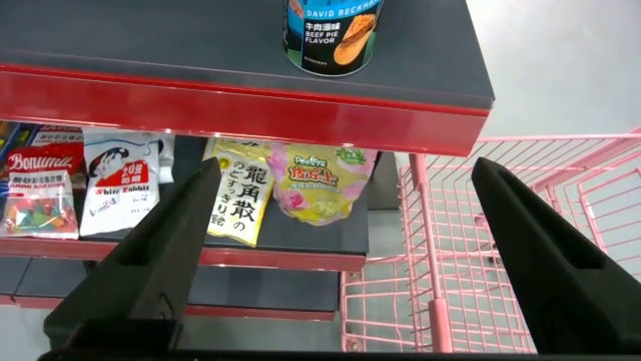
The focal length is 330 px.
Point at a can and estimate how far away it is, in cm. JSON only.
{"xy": [328, 25], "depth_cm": 19.4}
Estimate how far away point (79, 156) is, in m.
0.592
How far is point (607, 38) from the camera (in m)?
1.907
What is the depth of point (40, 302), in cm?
89.0
